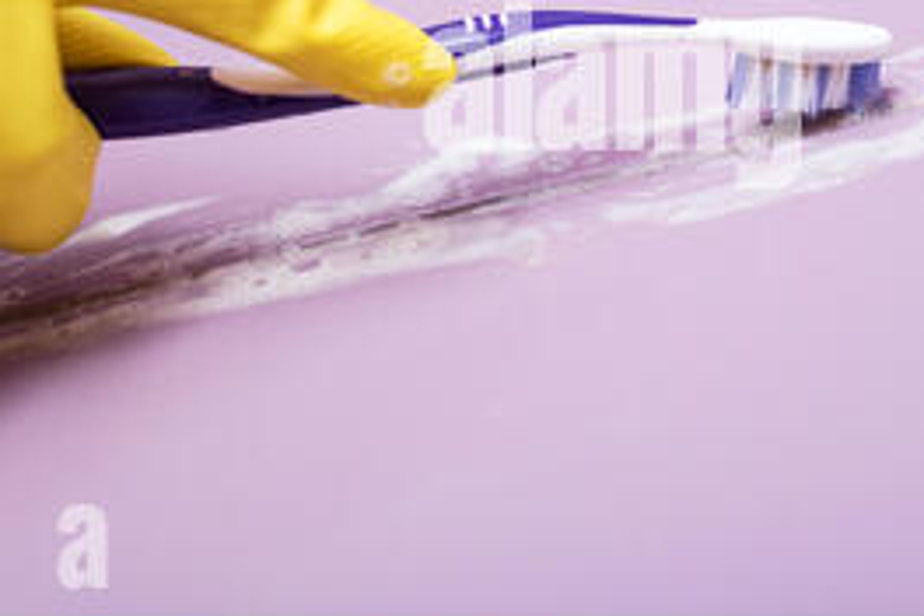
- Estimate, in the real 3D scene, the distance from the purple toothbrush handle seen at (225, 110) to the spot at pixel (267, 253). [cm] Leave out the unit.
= 3.7
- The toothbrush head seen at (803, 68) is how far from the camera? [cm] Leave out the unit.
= 28.0
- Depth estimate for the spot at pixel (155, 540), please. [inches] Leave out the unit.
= 9.2
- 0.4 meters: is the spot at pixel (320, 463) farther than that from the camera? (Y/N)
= N
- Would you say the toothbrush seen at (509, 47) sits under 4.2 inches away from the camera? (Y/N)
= N
